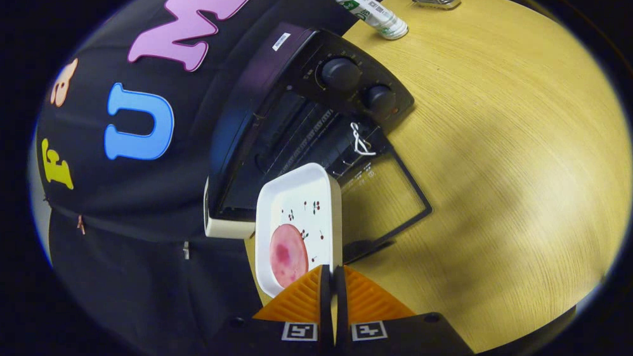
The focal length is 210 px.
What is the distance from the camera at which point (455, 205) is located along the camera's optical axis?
20.1 centimetres

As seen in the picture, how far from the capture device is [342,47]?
15.4 centimetres

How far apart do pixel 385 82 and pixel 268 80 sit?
0.127m

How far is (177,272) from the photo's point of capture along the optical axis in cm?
67.8

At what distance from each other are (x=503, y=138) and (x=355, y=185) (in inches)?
9.30

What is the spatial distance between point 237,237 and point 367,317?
2.081ft

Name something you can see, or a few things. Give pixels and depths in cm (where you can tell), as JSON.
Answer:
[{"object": "table", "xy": [495, 168], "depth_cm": 16.7}, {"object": "bottle", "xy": [365, 9]}]

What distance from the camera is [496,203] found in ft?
0.528

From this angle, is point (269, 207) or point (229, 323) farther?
point (269, 207)

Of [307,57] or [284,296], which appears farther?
[307,57]

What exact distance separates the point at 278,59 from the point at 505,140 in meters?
0.267

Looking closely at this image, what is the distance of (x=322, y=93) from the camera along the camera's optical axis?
0.197 m

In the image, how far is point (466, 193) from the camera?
19.3 centimetres

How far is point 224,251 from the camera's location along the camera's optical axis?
0.824m

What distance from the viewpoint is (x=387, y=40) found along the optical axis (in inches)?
12.76

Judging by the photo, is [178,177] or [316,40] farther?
[178,177]

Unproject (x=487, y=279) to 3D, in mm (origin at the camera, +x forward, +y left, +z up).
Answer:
(143, -187, -130)

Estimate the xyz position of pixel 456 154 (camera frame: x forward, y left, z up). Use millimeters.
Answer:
(210, -168, 34)
